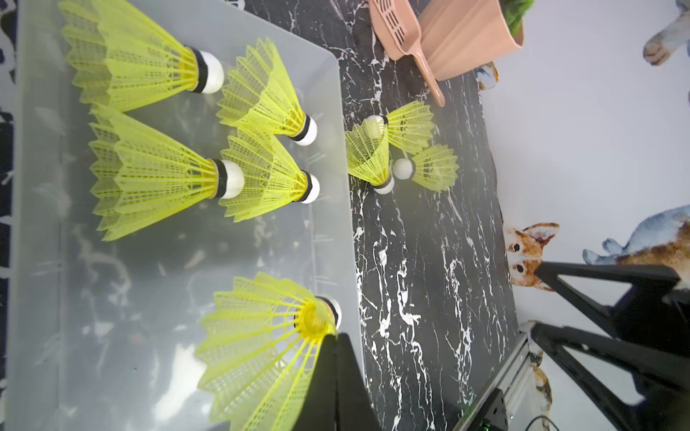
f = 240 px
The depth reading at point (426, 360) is 32.5 cm.
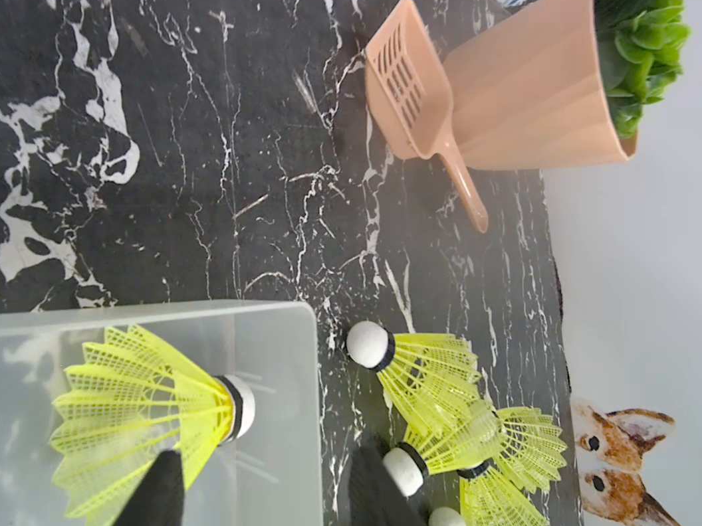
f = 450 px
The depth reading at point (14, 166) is 14.5 cm.
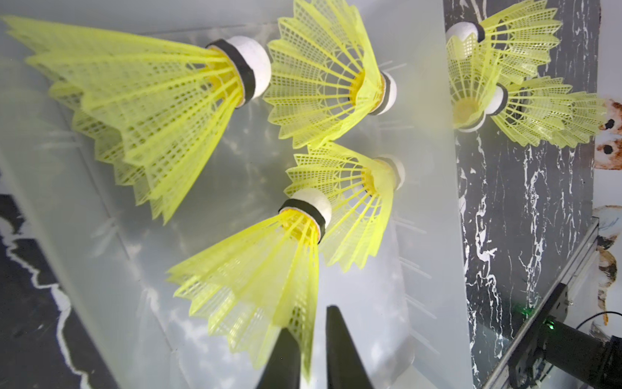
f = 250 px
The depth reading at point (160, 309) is 12.8 cm.
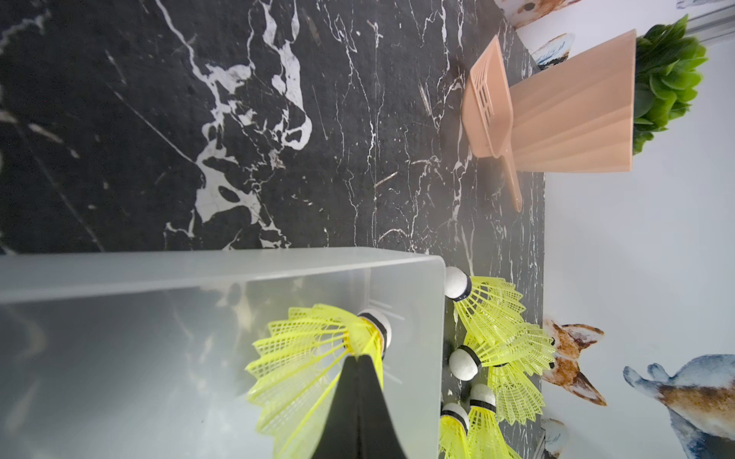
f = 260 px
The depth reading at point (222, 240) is 11.4 cm.
